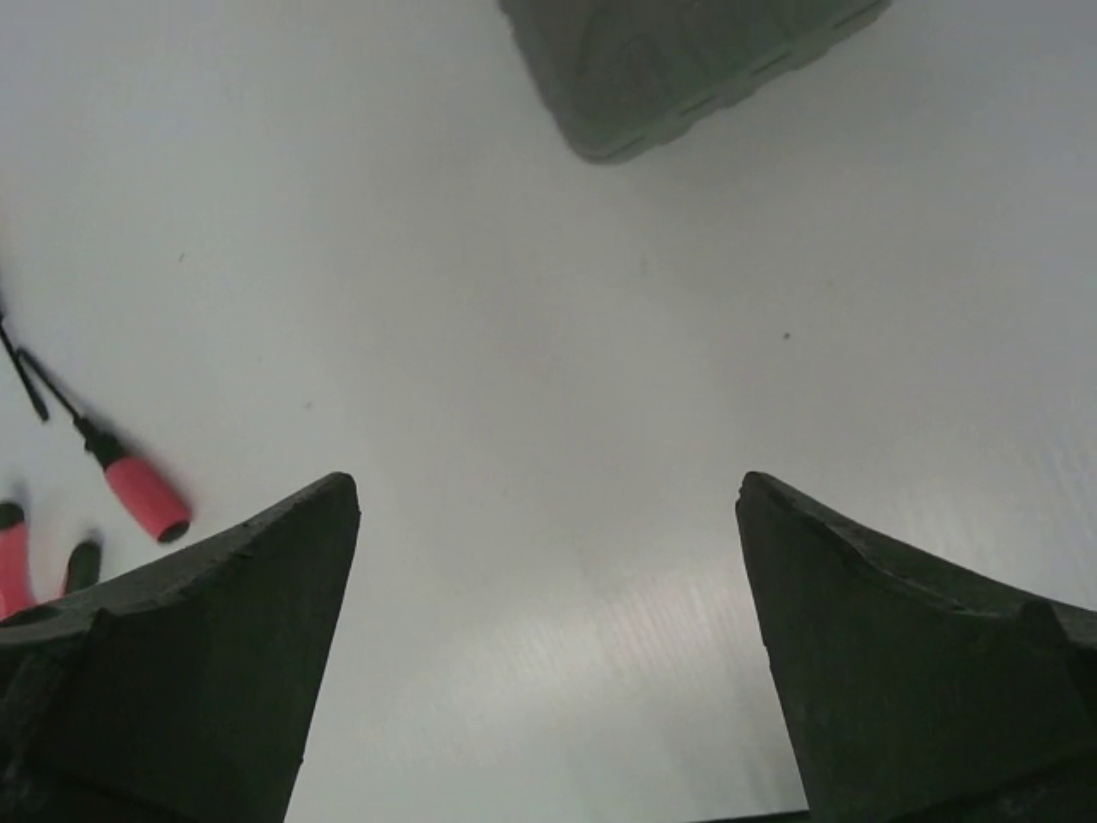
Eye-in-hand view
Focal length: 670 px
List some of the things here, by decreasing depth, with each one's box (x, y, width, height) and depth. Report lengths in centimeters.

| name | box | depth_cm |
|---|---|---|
| red and black pliers | [0, 501, 101, 118] | 41.6 |
| red screwdriver | [17, 348, 175, 197] | 37.9 |

